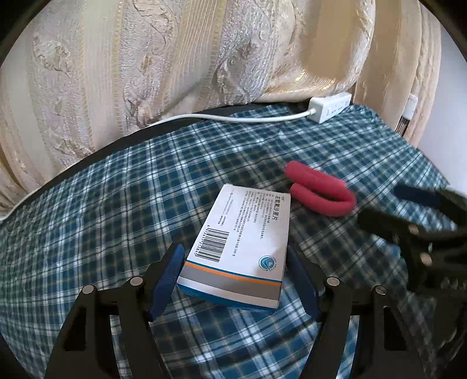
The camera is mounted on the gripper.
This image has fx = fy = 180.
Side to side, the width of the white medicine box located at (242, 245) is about 59 millimeters.
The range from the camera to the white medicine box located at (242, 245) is 113 millimeters.
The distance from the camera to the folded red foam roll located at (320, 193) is 169 millimeters.
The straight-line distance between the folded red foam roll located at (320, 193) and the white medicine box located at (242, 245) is 106 millimeters.
